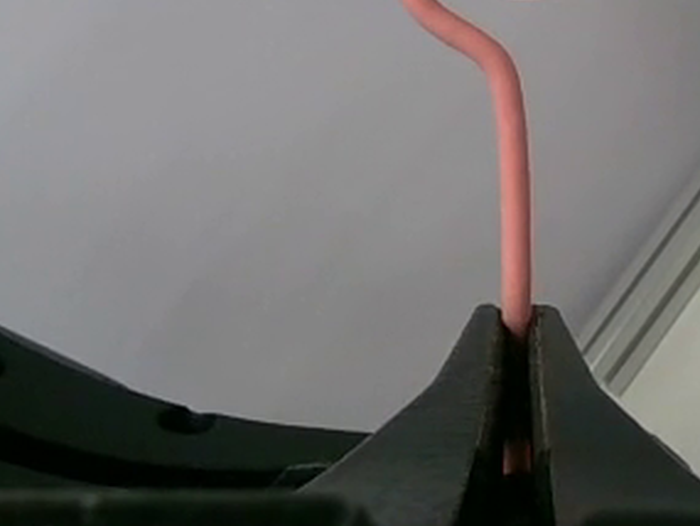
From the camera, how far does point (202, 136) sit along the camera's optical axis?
2.087 feet

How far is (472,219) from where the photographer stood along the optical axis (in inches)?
28.32

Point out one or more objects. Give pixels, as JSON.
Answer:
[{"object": "pink hanger", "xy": [509, 148]}]

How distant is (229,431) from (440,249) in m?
0.57

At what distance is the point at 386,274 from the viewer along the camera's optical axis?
2.344 feet

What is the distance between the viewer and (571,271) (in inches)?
30.16

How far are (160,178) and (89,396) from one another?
1.599 ft

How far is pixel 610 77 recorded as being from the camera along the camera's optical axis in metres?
0.71

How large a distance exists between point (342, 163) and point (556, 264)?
7.98 inches

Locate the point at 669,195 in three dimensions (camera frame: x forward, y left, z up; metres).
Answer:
(0.766, -0.264, 0.056)

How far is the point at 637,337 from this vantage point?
0.71m

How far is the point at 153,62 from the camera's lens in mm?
610

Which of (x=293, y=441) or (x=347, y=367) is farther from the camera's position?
(x=347, y=367)

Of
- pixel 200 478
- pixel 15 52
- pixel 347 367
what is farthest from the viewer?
pixel 347 367

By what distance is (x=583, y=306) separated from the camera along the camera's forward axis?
783 mm

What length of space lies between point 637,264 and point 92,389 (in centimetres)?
62.9

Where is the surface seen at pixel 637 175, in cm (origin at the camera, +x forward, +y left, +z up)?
(75.0, -23.1, 7.0)

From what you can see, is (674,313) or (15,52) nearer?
(15,52)
